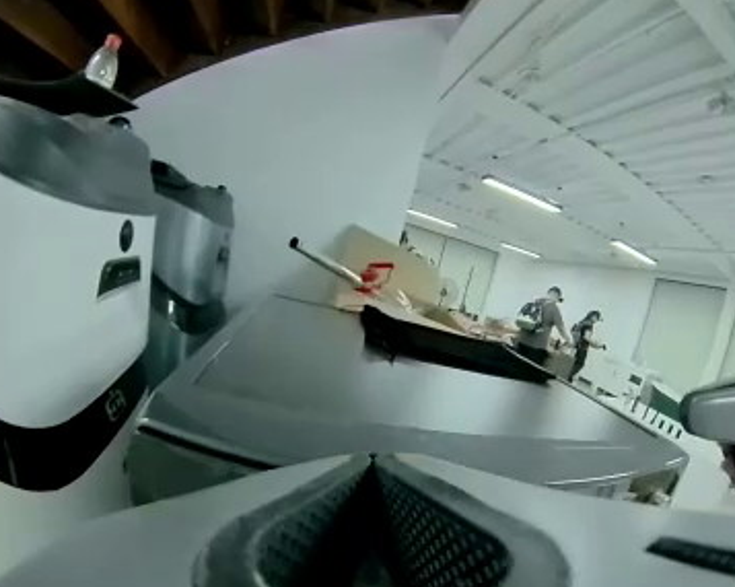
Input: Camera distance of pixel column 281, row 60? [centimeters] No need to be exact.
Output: 130
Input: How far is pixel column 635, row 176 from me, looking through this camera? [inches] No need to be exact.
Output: 97
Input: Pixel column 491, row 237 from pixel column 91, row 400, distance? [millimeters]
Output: 5259
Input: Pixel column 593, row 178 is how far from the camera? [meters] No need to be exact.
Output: 2.82
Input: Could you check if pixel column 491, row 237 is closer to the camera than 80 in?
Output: no
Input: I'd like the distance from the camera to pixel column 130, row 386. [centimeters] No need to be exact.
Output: 51
